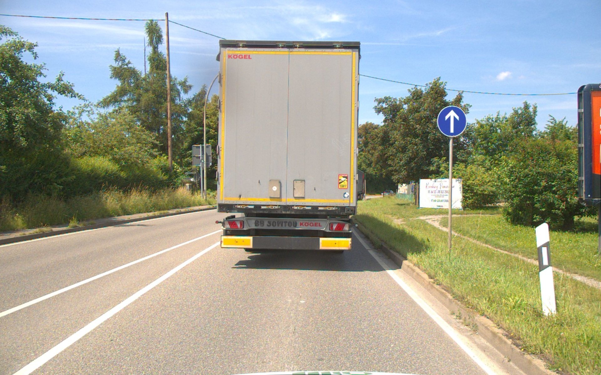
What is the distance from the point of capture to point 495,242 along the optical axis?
620 inches

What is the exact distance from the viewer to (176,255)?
1096 cm

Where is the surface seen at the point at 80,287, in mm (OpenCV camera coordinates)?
(-3294, 1436, 7410)

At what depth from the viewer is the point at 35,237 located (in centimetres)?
1341

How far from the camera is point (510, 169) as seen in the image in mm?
19967

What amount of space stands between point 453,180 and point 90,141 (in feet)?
66.7

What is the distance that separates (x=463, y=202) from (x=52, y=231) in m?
22.7

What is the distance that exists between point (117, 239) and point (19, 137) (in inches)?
193

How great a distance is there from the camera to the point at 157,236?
14.7 m

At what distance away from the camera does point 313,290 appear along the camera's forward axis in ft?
23.7

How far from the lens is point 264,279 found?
834 centimetres

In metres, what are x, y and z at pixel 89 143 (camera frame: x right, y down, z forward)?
(-9.19, -1.67, 21.47)

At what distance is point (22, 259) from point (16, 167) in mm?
7740

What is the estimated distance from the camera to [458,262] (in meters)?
8.35

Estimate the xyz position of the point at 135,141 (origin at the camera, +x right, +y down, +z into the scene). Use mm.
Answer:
(-9153, -2228, 27146)

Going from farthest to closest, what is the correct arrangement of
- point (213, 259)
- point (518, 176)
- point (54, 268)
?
point (518, 176) → point (213, 259) → point (54, 268)

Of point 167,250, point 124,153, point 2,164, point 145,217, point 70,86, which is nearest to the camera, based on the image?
point 167,250

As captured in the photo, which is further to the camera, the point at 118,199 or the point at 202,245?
the point at 118,199

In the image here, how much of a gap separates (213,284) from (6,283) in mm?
3151

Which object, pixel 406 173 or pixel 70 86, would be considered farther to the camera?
pixel 406 173

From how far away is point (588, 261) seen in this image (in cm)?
1162

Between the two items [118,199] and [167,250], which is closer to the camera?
[167,250]

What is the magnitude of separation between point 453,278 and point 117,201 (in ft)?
59.5
